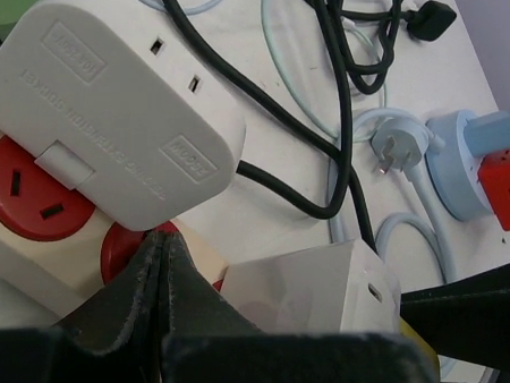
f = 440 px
Because of the plug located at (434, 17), which side of the frame is the safe lane, left or right? -> left
Pushing it away from the image centre, which direction does the plug go: left or right? -> right
